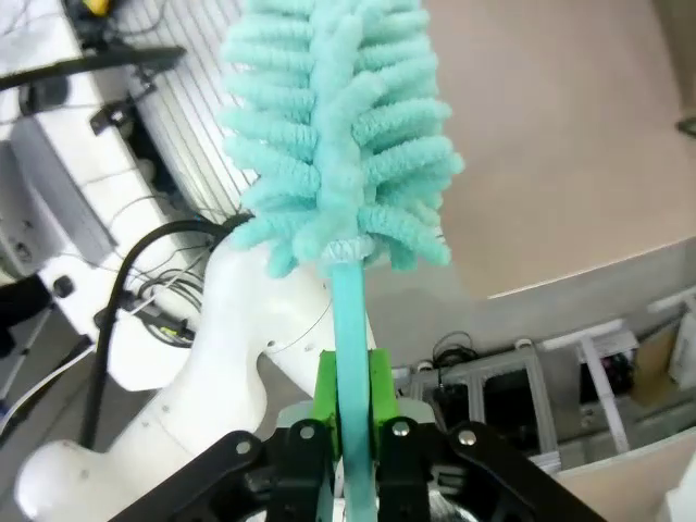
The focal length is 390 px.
> Of the spot at <348, 72> and the spot at <575, 373>, which one is farther from the camera?
spot at <575, 373>
> Please report the distance between the lens and the spot at <372, 59>. (Unit: inches) Number only.
3.9
> Please tell me the depth of the spot at <271, 113> as seen from the camera. (Unit: inches) Number only.
4.1
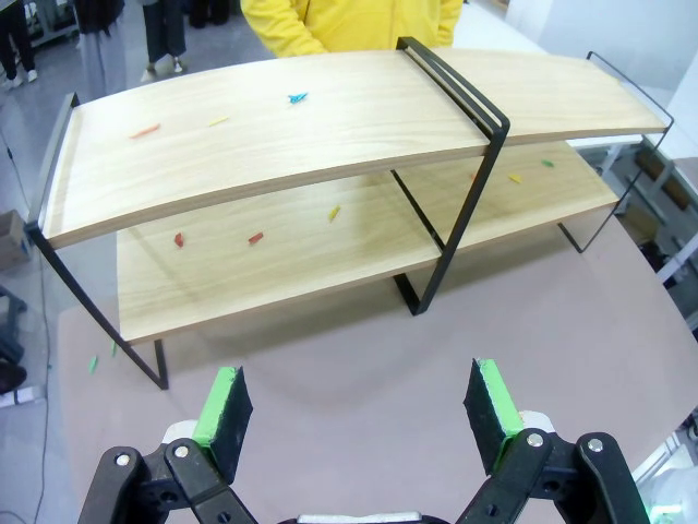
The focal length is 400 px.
> Of the spot at <187, 308> and the spot at <533, 321>, which one is farther from the camera?
spot at <533, 321>
> Please report the distance between the lens and the spot at <401, 323>. (Unit: inches) Number only.
23.5
> Please tell me the depth of the spot at <368, 510> as seen from the camera. (Unit: inches) Number only.
17.9
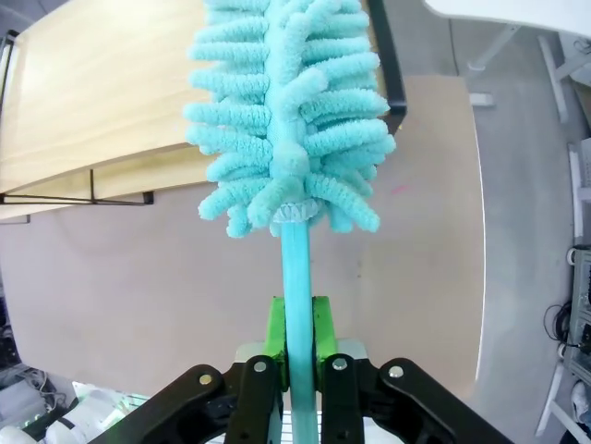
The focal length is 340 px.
> Of the spot at <389, 323> and the spot at <84, 323>, which one is farther from the camera?
spot at <84, 323>
> Please report the distance between the lens and the spot at <257, 244>. (Unit: inches) Number only.
22.5
> Please tell me the depth of the spot at <556, 128> as seen from the camera. (Unit: inches) Number only.
49.2
